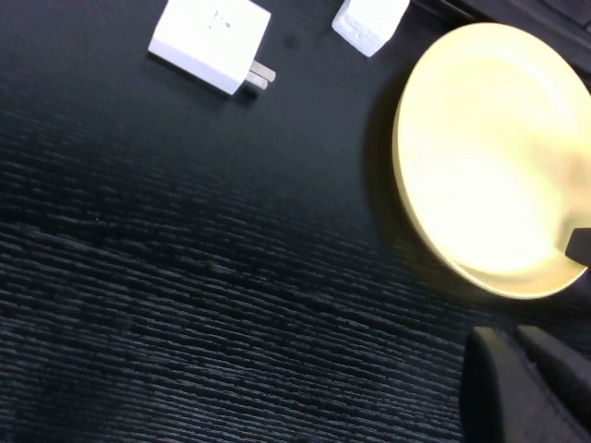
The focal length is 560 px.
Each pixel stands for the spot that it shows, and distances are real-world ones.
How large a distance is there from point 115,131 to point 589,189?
1.182ft

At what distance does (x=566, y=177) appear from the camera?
0.438 metres

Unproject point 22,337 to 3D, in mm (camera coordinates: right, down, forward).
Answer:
(-129, 52, 270)

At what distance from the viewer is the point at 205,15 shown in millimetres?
305

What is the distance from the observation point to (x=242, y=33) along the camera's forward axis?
0.312m

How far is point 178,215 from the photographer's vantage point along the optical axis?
31.1 cm

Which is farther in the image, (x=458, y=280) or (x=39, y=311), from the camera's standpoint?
(x=458, y=280)

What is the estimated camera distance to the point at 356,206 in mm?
359

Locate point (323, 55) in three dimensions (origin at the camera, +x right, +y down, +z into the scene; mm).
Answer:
(21, -115, 371)

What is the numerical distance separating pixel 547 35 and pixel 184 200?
32.4cm

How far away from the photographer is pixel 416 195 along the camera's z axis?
0.380m

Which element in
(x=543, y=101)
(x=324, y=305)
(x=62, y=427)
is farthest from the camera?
(x=543, y=101)

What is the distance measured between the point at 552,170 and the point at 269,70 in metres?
0.243

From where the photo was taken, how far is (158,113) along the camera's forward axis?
0.317m

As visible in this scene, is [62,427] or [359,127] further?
[359,127]

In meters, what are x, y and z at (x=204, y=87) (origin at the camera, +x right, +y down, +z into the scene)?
(-0.052, -0.084, 0.331)

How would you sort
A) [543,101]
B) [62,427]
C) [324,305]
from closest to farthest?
[62,427] < [324,305] < [543,101]

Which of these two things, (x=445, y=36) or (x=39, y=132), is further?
(x=445, y=36)

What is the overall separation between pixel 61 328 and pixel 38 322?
0.036ft

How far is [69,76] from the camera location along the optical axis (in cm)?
30.1

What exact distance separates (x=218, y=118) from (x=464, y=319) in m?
0.210

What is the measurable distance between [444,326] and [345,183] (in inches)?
4.55

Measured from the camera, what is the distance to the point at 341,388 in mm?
333
